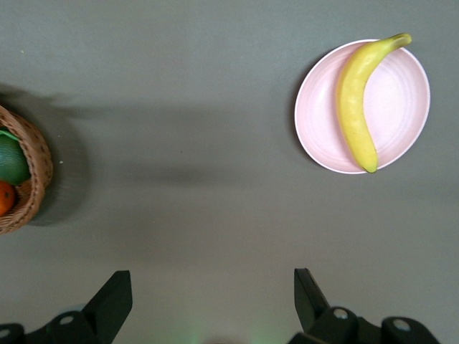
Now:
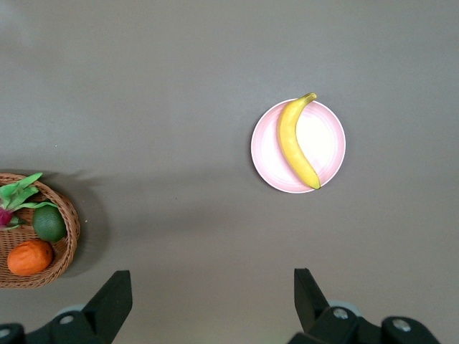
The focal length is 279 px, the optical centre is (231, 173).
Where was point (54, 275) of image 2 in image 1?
[13, 225]
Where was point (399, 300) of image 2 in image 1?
[424, 312]
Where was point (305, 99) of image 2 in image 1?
[392, 43]
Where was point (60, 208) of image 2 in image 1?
[22, 142]
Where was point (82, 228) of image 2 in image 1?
[55, 170]
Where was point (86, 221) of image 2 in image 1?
[61, 162]
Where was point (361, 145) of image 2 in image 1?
[441, 123]
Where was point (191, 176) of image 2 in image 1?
[206, 126]
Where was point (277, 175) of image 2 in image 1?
[320, 145]
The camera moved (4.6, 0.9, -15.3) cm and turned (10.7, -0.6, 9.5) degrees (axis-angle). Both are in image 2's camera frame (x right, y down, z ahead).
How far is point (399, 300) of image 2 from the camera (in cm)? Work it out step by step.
Same point in image 1: (424, 312)
Lens distortion: small
Corrected for the turn = (424, 312) rotated by (-10.7, 0.6, -9.5) degrees = (477, 346)
Shift in x = 477 − 399 = 78 px
Pixels from centre = 477 − 231 = 246 px
Depth = (focal length × move right − pixels from centre × move ahead) / shift = (279 × 4.6 − 246 × (-15.3)) / 78 = (1283.4 − (-3763.8)) / 78 = 5047.2 / 78 = 64.7 cm
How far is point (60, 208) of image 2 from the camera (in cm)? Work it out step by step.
Same point in image 1: (22, 142)
Lens distortion: small
Corrected for the turn = (22, 142) rotated by (-10.7, 0.6, -9.5) degrees = (27, 229)
Shift in x = 27 − 60 = -33 px
Pixels from centre = 27 − 231 = -204 px
Depth = (focal length × move right − pixels from centre × move ahead) / shift = (279 × 4.6 − (-204) × (-15.3)) / (-33) = (1283.4 − 3121.2) / (-33) = -1837.8 / (-33) = 55.7 cm
